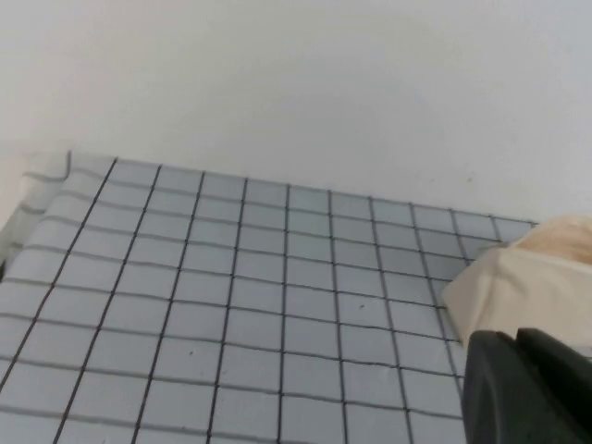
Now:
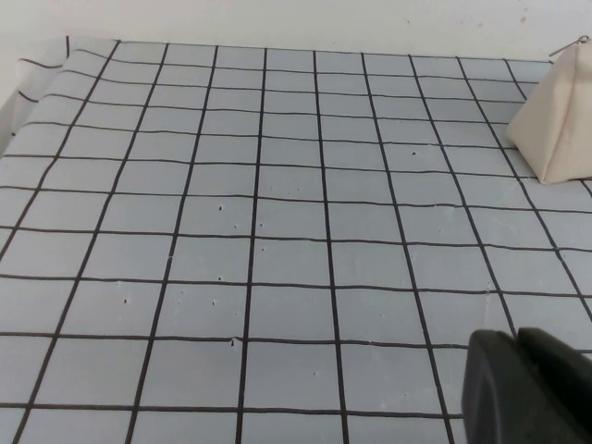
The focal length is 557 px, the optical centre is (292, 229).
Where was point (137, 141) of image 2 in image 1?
[125, 273]
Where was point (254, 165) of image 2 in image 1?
[225, 308]
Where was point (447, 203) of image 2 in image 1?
[383, 363]
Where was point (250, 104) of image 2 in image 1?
[227, 239]
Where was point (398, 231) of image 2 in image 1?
[339, 389]
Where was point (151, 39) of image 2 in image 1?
[145, 160]
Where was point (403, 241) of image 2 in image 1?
[343, 400]
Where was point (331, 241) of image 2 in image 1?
[282, 395]
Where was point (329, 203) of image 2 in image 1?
[285, 353]
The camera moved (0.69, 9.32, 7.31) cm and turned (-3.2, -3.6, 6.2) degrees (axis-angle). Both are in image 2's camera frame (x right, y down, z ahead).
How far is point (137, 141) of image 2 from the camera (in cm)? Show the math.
Same point in image 1: (125, 273)
Lens distortion: small
Corrected for the turn = (125, 273) rotated by (3.2, 3.6, -6.2) degrees = (167, 257)
Shift in y = 257 - 141 = 116 px
Pixels from centre = 257 - 229 = 28 px
Depth = (focal length * move down - pixels from centre * move ahead) / shift = (557 * 9.32 - 28 * 7.31) / 116 = (5191.24 - 204.68) / 116 = 4986.56 / 116 = 43.0 cm
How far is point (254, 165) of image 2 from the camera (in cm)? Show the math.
Same point in image 1: (225, 308)
Lens distortion: small
Corrected for the turn = (225, 308) rotated by (3.2, 3.6, -6.2) degrees = (268, 281)
Shift in y = 281 - 165 = 116 px
Pixels from centre = 281 - 229 = 52 px
Depth = (focal length * move down - pixels from centre * move ahead) / shift = (557 * 9.32 - 52 * 7.31) / 116 = (5191.24 - 380.12) / 116 = 4811.12 / 116 = 41.5 cm
